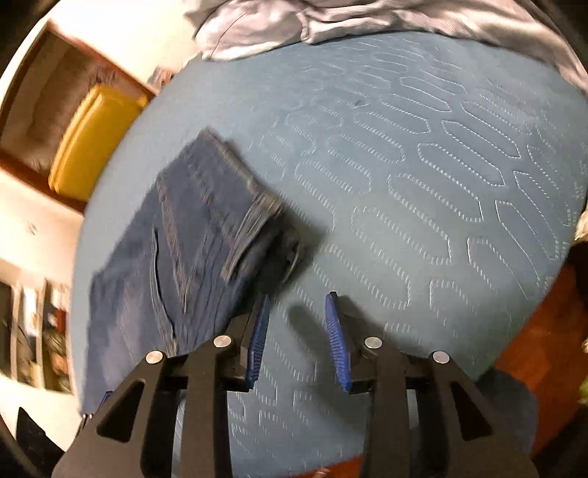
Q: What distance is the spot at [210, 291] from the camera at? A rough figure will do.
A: 15 cm
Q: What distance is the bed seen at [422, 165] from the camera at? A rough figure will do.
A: 13 cm
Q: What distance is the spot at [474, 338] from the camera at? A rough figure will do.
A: 8 cm
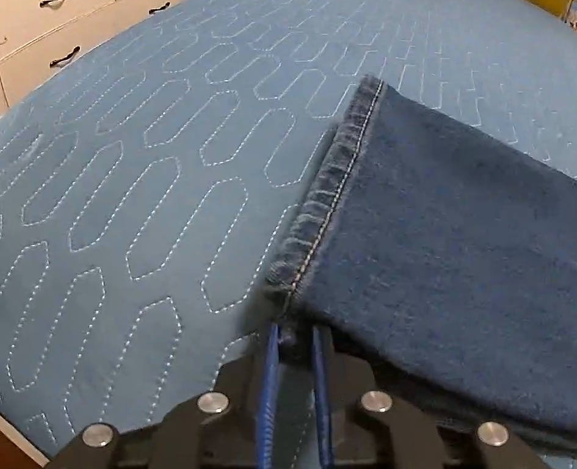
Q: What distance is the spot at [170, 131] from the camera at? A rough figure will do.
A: 19 cm
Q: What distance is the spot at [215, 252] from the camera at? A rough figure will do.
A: 15 cm
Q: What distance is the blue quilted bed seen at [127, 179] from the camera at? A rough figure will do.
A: 17 cm
